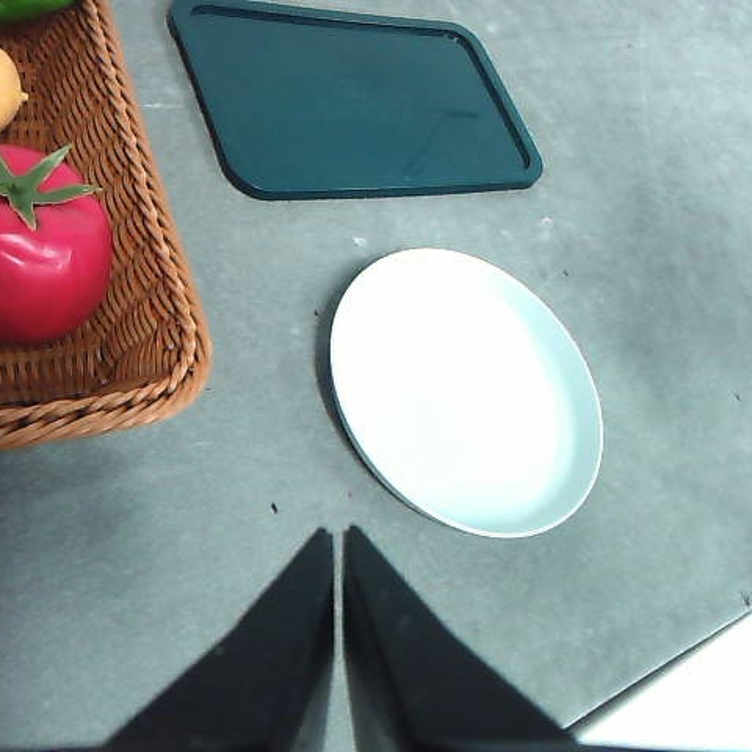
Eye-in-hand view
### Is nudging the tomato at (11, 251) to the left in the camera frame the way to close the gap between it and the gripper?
no

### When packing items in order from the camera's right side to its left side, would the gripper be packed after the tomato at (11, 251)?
no

